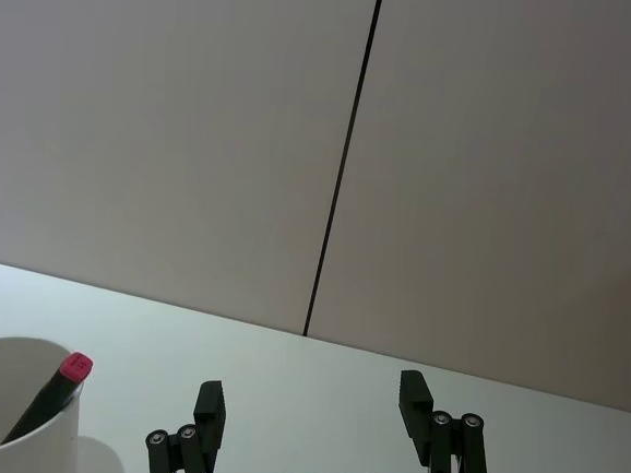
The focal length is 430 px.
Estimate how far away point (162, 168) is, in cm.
42.0
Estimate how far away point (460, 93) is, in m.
0.34
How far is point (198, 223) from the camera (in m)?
0.44
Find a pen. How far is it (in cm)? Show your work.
Location: (50, 391)
Endpoints: (37, 394), (59, 411)
Size in pixels = √((59 - 37)² + (411 - 394)²) = 28 px
Actual size ≈ 1.4 cm
Depth = focal length × actual size / size in pixels = 430 × 1.4 / 28 = 21.5 cm
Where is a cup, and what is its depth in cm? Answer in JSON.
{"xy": [9, 470], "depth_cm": 21.2}
